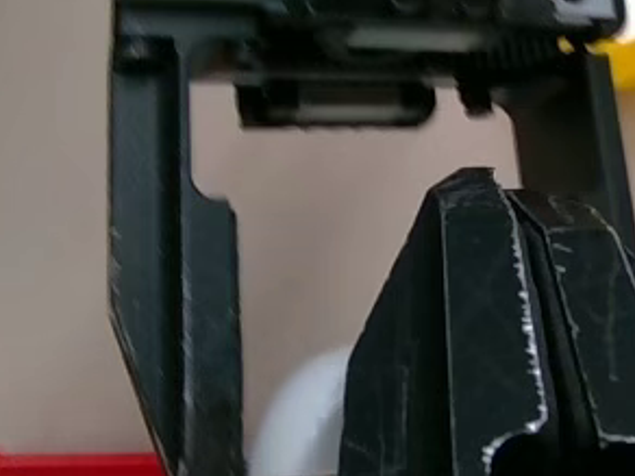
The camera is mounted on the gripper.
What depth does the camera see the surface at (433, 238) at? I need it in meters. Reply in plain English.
The surface at (433, 238) appears at a camera distance of 0.075 meters.
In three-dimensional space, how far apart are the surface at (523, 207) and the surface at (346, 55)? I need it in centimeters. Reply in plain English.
A string stretched from the surface at (523, 207) to the surface at (346, 55) would measure 5.4 centimeters.
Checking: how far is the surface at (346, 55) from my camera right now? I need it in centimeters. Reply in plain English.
The surface at (346, 55) has a depth from the camera of 12.7 centimeters.
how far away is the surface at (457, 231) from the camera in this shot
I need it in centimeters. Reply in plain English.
Relative to the camera, the surface at (457, 231) sits at a depth of 7.4 centimeters.
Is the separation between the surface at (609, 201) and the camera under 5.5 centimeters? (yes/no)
no
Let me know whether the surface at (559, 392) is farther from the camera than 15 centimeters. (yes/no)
no
